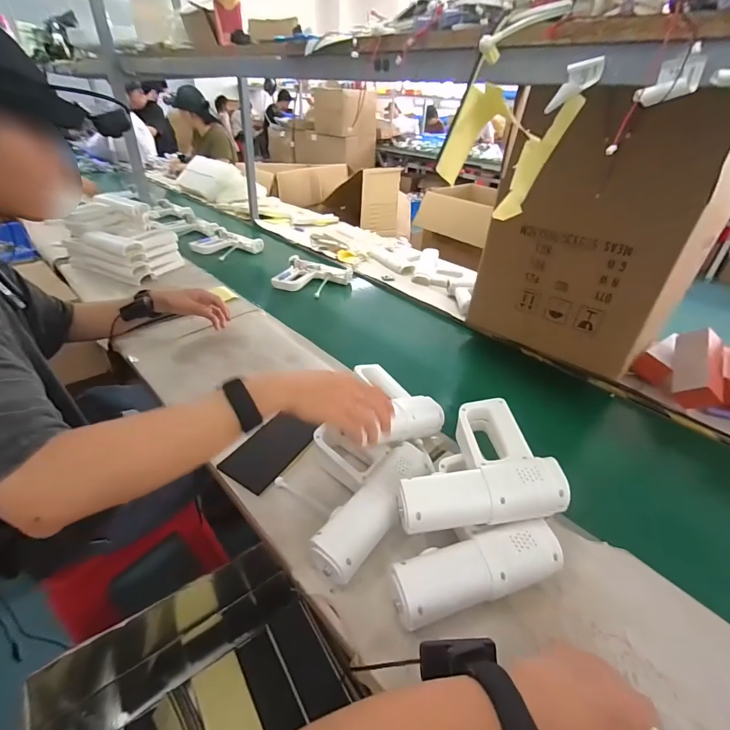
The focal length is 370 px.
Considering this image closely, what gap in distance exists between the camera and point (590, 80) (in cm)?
35.3

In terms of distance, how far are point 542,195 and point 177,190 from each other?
7.621 feet

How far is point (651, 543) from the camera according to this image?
3.186 feet

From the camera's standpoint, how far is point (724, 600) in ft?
2.847

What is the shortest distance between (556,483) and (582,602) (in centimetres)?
14.8

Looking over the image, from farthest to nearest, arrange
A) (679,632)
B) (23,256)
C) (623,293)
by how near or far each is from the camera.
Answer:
(23,256)
(623,293)
(679,632)

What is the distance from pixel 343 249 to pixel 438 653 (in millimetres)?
1299

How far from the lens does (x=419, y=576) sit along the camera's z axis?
1.375 ft

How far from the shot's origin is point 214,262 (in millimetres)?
1381

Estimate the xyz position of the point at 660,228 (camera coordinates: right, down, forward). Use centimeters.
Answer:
(51.6, -23.8, 64.2)

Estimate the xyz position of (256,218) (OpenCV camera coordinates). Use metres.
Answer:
(-0.505, -0.683, 1.711)

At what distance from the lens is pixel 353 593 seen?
458 mm

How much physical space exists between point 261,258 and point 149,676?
130.8 cm

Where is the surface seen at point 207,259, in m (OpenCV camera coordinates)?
(-0.595, -0.396, 1.383)

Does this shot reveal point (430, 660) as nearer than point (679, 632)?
Yes

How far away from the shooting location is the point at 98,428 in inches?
15.09

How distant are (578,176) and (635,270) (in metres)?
0.206

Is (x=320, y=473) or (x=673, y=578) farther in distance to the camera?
(x=673, y=578)

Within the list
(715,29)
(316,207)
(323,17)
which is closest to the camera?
(715,29)

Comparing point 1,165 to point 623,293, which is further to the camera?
point 623,293

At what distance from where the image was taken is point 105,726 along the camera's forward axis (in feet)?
2.816

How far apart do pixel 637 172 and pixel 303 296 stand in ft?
2.801

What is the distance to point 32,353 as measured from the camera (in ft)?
1.613
